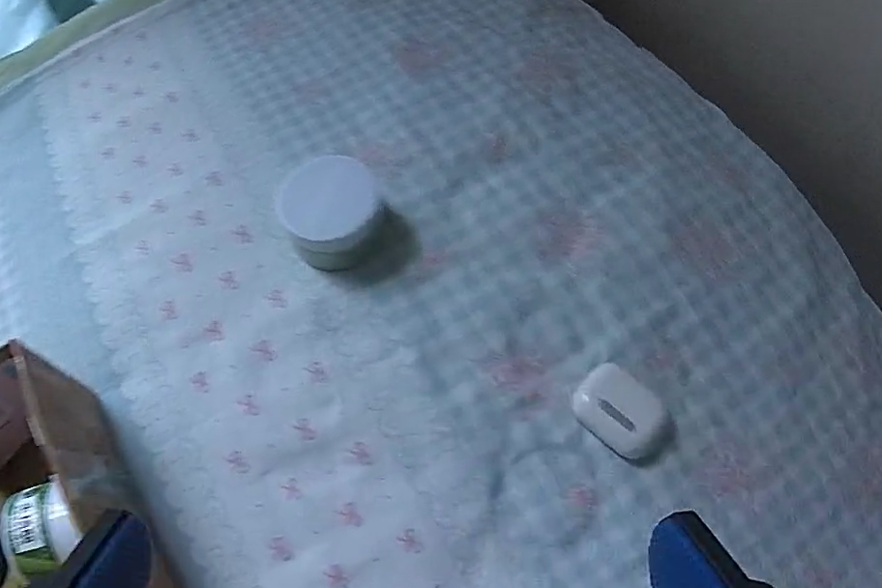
### Between saying the cardboard box at (67,414) is on the photo's right and saying it is on the photo's left, which is accurate, the second or the first?
The second.

### Would the small white earbud case at (623,409) survive a crop that discards the left half of the image?
Yes.

### Reading the photo right to left like a line of Arabic text, do you come to the green-labelled jar at (38,520) before or after the photo's centre?
After.

### Of the green-labelled jar at (38,520) and the round white-lidded jar at (333,211), how many sit further right in the photo than the round white-lidded jar at (333,211): one or none?
None.

### If only the left half of the picture were kept, would the small white earbud case at (623,409) be cropped out?
Yes.

